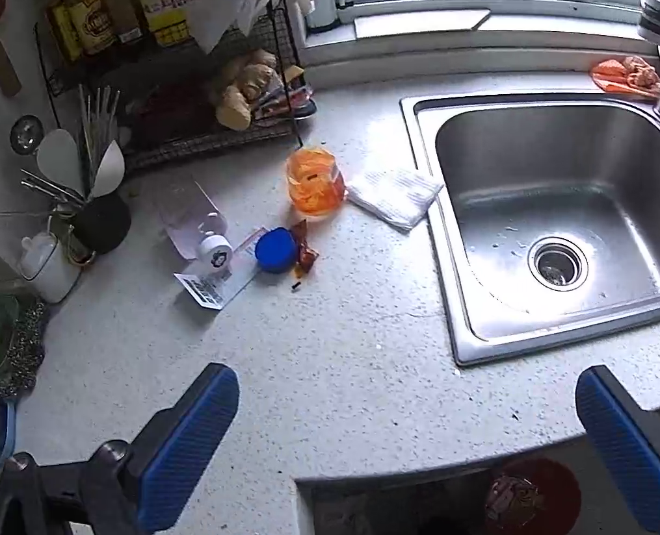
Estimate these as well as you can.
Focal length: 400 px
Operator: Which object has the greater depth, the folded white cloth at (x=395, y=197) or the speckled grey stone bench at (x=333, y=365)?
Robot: the folded white cloth
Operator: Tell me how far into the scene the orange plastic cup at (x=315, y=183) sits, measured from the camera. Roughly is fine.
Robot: approx. 16 inches
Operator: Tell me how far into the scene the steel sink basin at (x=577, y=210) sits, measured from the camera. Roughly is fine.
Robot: approx. 24 inches
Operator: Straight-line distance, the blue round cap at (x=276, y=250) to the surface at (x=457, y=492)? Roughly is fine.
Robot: approx. 33 inches
